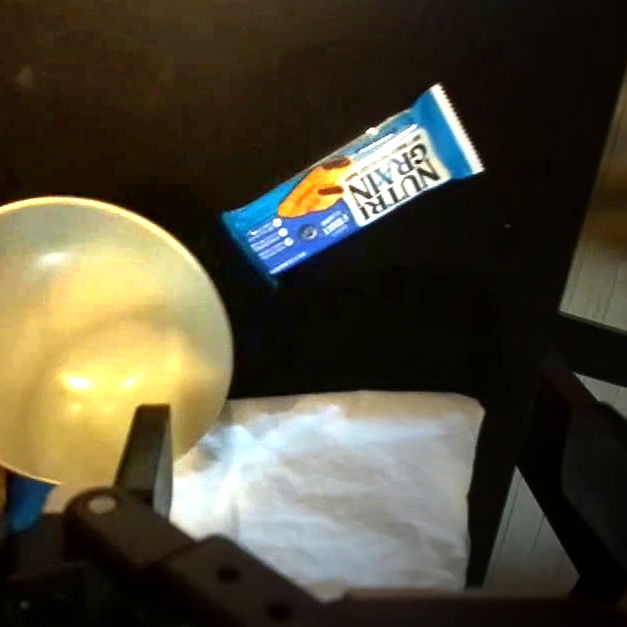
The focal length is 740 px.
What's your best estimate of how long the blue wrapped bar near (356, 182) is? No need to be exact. 13 cm.
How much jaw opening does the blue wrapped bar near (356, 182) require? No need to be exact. 4 cm.
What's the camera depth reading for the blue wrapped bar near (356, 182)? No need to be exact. 39 cm.
